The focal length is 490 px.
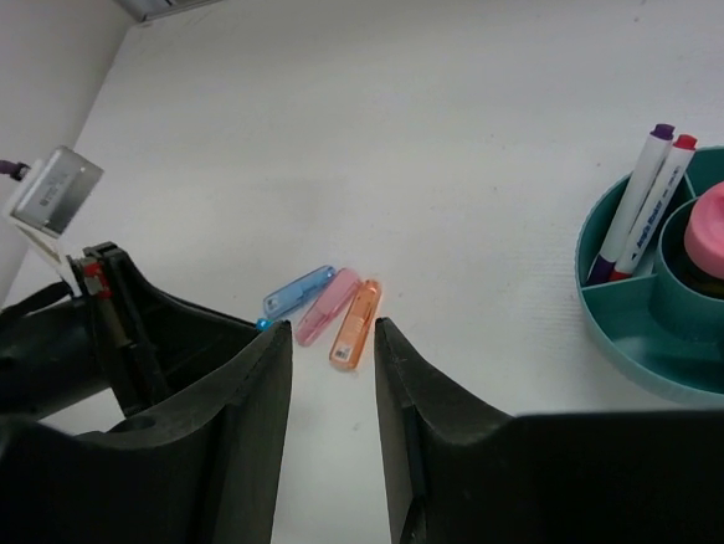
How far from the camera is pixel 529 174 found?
0.444 meters

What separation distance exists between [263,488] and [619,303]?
0.289 metres

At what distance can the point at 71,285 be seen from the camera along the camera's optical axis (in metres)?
0.246

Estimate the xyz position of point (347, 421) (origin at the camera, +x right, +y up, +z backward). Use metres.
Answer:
(-0.013, -0.133, -0.437)

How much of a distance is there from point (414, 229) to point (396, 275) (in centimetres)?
4.8

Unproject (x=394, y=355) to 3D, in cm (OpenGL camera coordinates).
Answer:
(0.7, -1.8, -10.9)

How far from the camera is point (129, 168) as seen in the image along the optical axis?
28.40 inches

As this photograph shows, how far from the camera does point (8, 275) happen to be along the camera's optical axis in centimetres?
76.4

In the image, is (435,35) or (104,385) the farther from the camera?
(435,35)

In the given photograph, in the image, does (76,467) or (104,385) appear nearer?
(76,467)

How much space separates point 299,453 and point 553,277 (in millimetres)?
270

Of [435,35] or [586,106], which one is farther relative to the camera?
[435,35]

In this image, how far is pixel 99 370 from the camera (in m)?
0.263

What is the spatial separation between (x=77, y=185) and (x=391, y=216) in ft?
0.996

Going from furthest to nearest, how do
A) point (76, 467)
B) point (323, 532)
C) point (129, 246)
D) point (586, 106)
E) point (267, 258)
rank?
point (129, 246), point (267, 258), point (586, 106), point (323, 532), point (76, 467)

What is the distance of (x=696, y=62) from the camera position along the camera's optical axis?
16.29 inches

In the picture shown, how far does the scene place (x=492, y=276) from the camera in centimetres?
42.6

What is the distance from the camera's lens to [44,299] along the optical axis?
26.4 cm

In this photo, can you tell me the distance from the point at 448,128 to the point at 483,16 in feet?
0.466

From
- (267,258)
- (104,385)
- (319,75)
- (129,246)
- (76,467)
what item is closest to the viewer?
(76,467)

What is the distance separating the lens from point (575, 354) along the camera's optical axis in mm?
377

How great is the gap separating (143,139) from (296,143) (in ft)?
0.971

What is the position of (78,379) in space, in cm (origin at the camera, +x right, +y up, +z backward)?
(-15.2, -5.8, -25.9)
